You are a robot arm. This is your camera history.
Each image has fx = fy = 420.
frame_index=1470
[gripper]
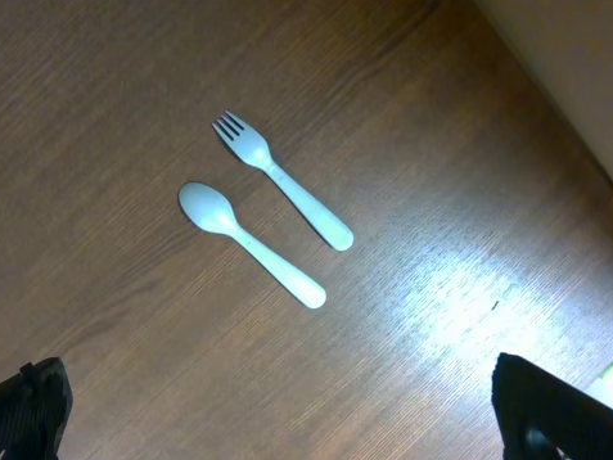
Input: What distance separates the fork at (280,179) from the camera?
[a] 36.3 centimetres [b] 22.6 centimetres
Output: a
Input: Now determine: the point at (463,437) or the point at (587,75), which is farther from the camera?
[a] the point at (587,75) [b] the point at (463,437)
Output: b
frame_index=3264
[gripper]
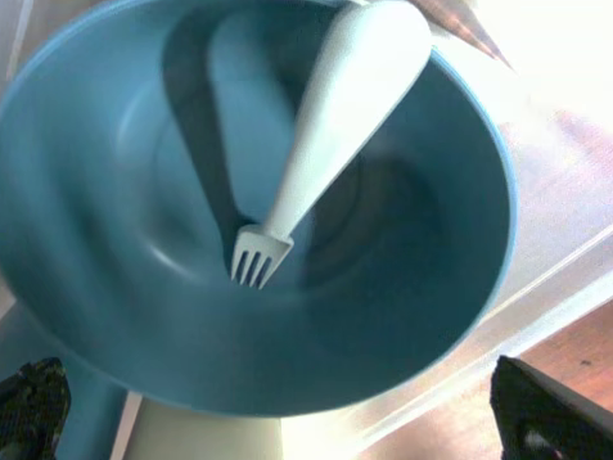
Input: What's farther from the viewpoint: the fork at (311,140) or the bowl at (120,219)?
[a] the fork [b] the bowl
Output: b
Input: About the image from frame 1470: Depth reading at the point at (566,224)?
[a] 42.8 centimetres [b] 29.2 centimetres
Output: a
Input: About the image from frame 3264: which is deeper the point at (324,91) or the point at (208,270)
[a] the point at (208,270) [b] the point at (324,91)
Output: a
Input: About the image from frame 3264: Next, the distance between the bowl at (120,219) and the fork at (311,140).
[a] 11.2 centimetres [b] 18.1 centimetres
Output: a
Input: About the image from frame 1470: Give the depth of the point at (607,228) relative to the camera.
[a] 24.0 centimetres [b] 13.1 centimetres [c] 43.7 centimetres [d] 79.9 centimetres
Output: c
